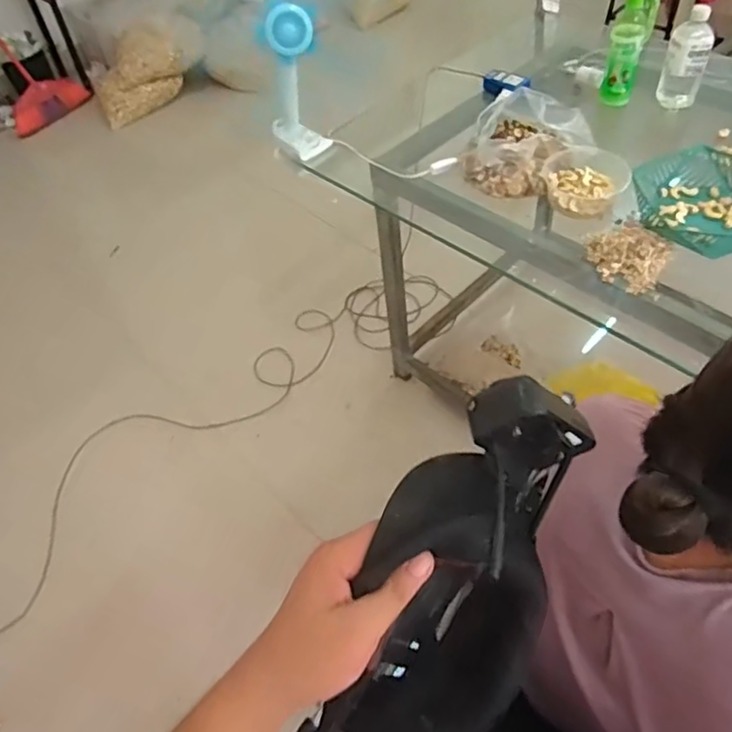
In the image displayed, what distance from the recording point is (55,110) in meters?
2.479

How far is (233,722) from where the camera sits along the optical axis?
0.346 m

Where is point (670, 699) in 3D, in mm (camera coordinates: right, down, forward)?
(231, 251, 470)

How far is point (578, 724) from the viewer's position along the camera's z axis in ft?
2.413

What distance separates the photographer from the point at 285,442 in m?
1.622

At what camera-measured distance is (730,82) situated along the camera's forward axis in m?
2.252

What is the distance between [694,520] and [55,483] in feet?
5.087

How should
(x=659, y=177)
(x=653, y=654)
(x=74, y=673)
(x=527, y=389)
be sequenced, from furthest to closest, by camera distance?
(x=74, y=673) > (x=659, y=177) > (x=653, y=654) > (x=527, y=389)

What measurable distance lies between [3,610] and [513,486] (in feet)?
4.619

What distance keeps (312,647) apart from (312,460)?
1.266 meters

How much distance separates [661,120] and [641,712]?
1.123 meters

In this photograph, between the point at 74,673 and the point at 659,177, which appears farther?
the point at 74,673

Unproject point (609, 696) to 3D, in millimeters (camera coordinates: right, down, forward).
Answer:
(205, 276, 522)

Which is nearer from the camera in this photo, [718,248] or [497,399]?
[497,399]

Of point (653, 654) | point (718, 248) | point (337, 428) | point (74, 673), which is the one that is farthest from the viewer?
point (337, 428)

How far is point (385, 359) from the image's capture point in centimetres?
170.6

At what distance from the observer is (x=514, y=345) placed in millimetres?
1488

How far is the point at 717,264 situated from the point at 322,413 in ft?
3.393

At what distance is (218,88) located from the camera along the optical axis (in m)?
2.558

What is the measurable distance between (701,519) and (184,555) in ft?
4.320

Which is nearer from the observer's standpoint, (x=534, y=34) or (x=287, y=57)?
(x=287, y=57)

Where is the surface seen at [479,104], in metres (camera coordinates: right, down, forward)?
(0.244, -0.566, 1.264)

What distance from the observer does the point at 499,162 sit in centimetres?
103.3
